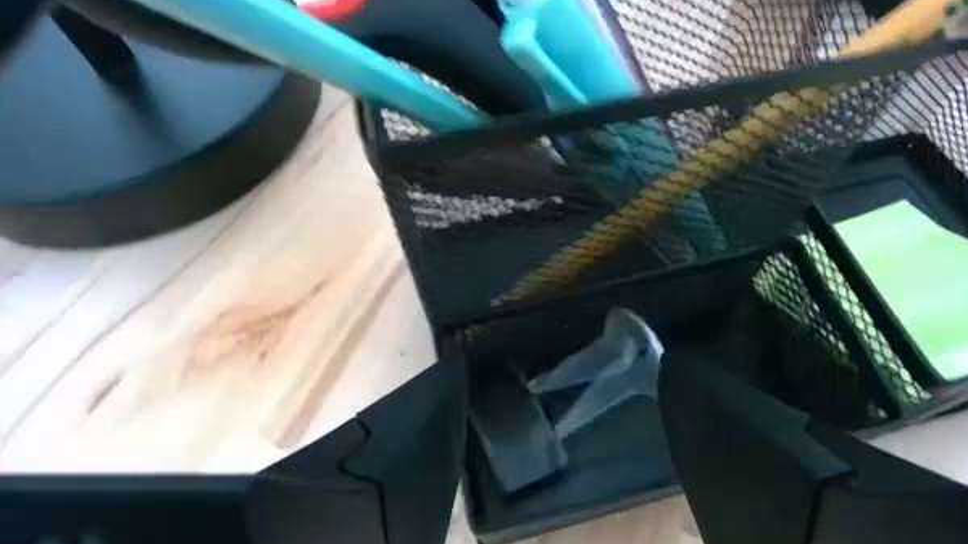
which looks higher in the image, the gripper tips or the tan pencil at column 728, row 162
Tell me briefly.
In the image, the tan pencil at column 728, row 162 appears higher than the gripper tips.
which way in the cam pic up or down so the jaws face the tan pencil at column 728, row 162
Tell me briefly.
Up from the camera's view.
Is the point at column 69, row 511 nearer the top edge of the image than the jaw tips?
No.
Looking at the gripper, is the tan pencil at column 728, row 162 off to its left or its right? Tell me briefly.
Should be right.
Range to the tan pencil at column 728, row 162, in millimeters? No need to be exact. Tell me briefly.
Roughly 108 mm.
